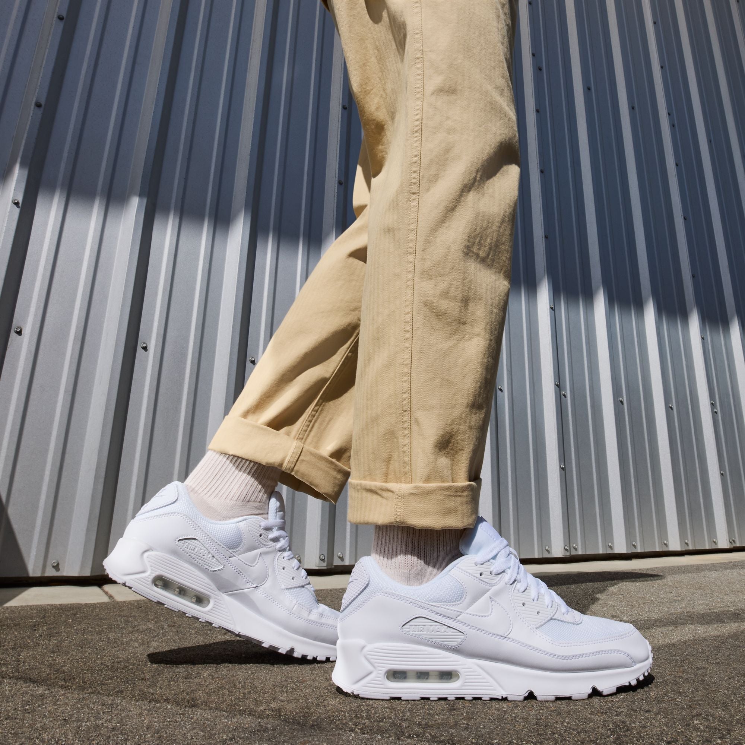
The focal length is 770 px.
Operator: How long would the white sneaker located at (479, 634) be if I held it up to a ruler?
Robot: Best guess, 28.3 cm.
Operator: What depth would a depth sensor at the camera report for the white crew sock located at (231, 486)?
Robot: It's 84.5 cm away.
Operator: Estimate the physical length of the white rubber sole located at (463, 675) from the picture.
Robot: My estimate is 27.1 cm.
